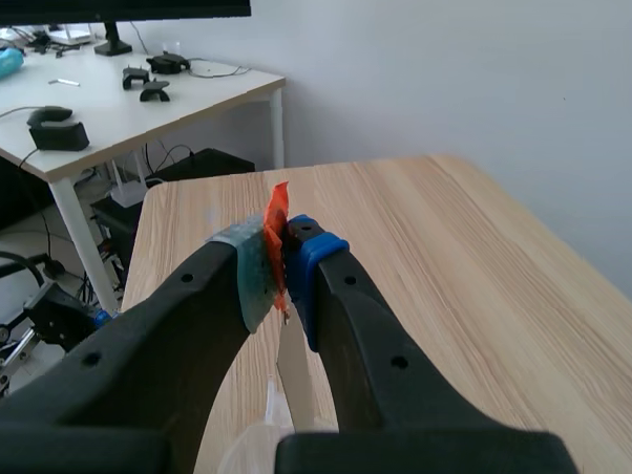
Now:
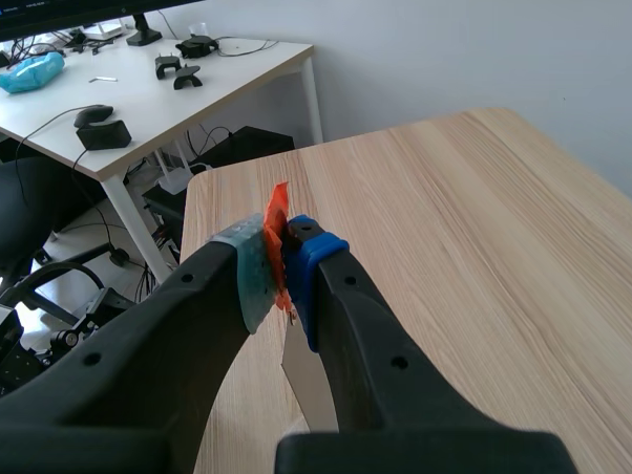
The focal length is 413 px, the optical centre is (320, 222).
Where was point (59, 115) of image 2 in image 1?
[10, 112]
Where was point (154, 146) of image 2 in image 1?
[113, 154]
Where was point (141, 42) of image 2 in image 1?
[109, 52]
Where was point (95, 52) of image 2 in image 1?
[58, 56]
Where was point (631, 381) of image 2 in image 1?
[567, 411]
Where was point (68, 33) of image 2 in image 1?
[32, 33]
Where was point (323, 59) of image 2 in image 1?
[293, 91]
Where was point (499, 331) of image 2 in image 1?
[448, 360]
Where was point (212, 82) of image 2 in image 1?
[180, 99]
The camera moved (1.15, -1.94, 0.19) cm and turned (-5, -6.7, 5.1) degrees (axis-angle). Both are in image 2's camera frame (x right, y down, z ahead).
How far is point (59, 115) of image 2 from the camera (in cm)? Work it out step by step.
In image 1: (10, 112)
Lens distortion: small
Corrected for the turn = (10, 112) rotated by (5, 6.7, -5.1) degrees = (64, 107)
Parallax in y = 107 - 115 = -8 px, too small to triangulate
Estimated depth ≈ 103.2 cm
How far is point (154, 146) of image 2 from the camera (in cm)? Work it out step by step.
In image 1: (113, 154)
Lens distortion: small
Corrected for the turn = (113, 154) rotated by (5, 6.7, -5.1) degrees = (161, 137)
Parallax in y = 137 - 146 = -9 px, too small to triangulate
Estimated depth ≈ 86.4 cm
